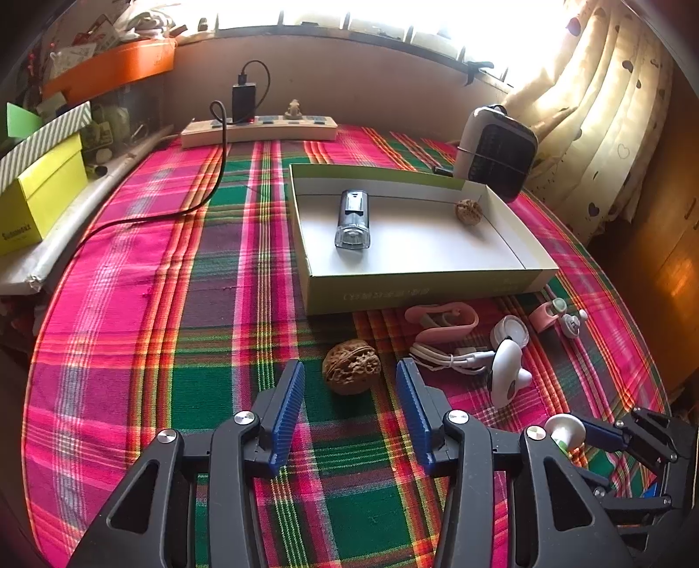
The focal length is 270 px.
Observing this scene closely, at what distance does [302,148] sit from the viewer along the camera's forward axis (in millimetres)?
348

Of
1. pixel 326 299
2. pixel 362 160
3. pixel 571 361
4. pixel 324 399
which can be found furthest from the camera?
pixel 362 160

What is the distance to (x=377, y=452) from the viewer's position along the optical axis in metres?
0.122

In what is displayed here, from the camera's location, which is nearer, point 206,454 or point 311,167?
point 206,454

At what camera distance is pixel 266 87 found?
0.421 meters

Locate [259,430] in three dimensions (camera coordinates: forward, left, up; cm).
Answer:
(7.4, 2.8, -4.2)

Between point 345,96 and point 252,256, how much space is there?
497mm

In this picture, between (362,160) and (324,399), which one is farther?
(362,160)

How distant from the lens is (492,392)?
0.445 feet

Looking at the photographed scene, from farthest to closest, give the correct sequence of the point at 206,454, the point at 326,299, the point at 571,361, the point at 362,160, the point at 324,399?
the point at 362,160 > the point at 571,361 > the point at 326,299 > the point at 324,399 > the point at 206,454

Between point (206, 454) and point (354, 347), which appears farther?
point (354, 347)

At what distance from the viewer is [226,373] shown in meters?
0.134

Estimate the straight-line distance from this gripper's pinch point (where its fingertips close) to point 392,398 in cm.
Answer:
3.5

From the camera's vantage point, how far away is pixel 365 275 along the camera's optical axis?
148mm

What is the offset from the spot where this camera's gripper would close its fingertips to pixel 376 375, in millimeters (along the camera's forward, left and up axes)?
(1, -14, -5)

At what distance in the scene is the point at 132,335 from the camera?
13.2 centimetres

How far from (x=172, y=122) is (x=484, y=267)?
2.165 feet

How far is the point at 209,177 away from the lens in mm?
260

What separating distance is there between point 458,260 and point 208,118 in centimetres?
58.3

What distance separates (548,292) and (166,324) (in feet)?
1.143

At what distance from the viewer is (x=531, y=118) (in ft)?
1.442

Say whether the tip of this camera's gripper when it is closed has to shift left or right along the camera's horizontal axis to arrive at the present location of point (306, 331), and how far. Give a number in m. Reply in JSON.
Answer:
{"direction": "left", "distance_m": 0.026}

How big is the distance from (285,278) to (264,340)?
5.1 cm

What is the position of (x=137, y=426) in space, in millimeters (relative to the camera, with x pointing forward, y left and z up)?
(100, 116, -71)

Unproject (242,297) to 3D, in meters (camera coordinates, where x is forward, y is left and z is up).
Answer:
(0.168, 0.070, 0.000)

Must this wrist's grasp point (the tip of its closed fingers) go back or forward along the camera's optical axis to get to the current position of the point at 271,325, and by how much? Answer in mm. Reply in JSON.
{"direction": "forward", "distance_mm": 29}

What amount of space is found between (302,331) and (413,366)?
7.6cm
